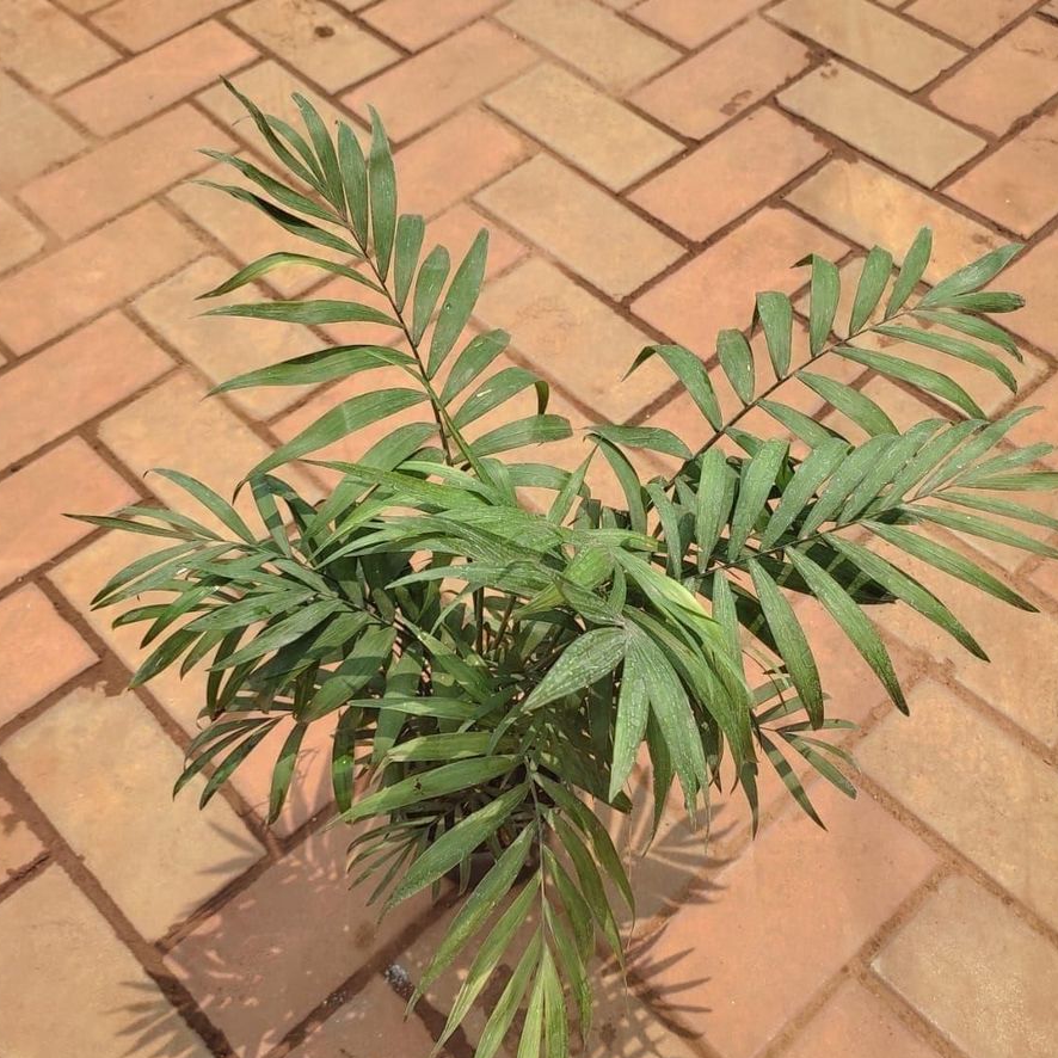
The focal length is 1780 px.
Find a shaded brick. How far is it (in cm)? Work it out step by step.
Position in the image: (794, 924)
Endpoints: (674, 1020), (895, 822)
Size in the image = sqrt((895 - 674)**2 + (1020 - 822)**2) = 297 px
Actual size ~ 19.5 cm
Depth = focal length * actual size / size in the image = 1780 * 19.5 / 297 = 116.9 cm
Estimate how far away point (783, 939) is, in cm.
116.7
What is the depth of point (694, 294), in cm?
147.1
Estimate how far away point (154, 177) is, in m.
1.550
